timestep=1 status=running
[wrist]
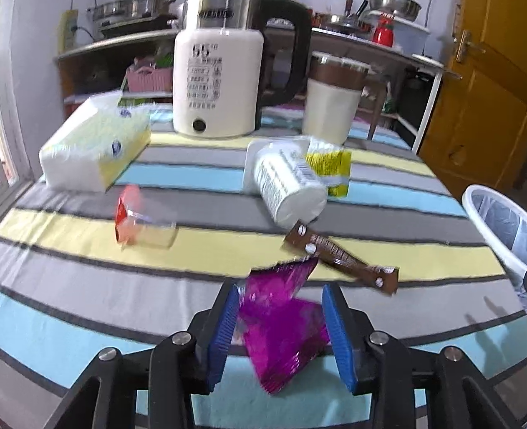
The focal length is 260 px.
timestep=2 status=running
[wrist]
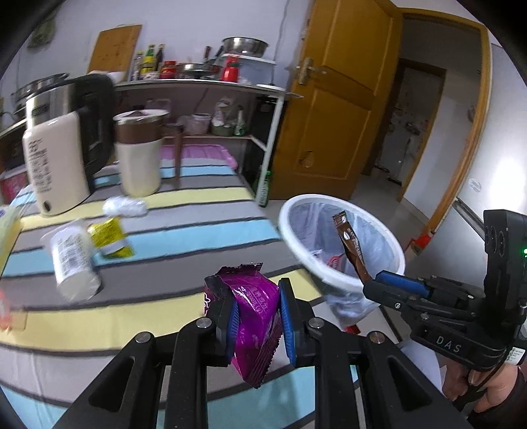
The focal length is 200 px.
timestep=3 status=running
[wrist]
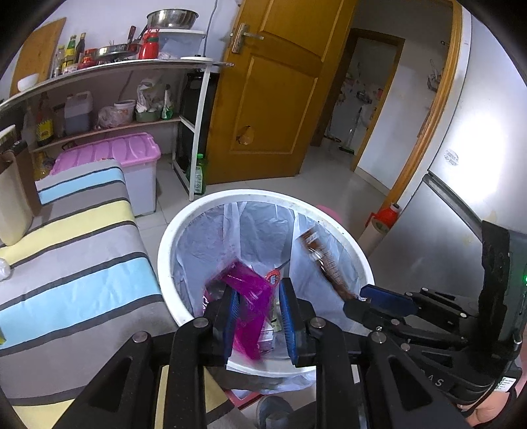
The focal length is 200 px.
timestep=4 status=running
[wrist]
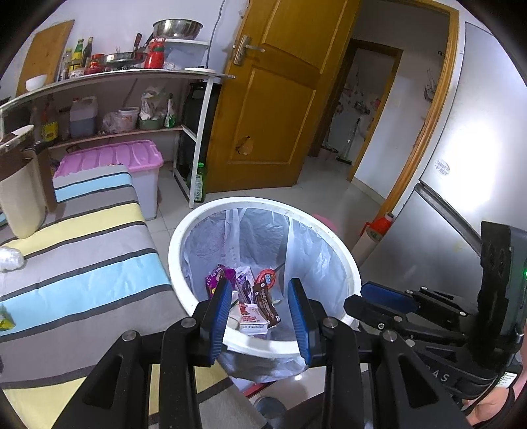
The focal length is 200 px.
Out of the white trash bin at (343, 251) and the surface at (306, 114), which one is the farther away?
the surface at (306, 114)

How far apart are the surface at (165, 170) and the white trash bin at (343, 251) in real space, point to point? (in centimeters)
134.1 centimeters

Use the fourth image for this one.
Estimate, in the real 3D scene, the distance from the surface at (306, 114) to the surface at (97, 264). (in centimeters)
146.1 centimeters

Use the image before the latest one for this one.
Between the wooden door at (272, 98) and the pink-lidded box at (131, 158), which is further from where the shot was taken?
the wooden door

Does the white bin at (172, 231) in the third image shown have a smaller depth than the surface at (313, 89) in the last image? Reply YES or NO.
YES

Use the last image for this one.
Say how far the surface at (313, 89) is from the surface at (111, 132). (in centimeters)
127.7 centimeters

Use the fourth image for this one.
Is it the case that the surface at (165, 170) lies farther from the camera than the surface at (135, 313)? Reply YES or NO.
YES

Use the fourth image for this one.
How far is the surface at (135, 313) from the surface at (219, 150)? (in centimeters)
110.2 centimeters

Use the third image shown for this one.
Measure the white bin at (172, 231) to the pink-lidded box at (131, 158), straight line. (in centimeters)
69.1 centimeters

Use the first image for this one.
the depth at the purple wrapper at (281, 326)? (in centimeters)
12.8 centimeters

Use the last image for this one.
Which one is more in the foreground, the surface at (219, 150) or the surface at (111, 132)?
the surface at (111, 132)

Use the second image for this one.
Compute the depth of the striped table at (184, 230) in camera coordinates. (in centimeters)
25.6 centimeters

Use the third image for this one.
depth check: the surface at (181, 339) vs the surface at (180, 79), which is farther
the surface at (180, 79)

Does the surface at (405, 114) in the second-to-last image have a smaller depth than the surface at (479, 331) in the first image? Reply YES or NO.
NO

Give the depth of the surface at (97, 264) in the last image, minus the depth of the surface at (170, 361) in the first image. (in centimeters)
9.5 centimeters

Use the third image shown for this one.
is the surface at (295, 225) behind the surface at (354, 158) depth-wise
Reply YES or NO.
NO

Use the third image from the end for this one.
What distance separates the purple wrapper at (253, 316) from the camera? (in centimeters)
9.5 centimeters

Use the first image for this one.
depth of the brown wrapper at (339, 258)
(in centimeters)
18.7 centimeters

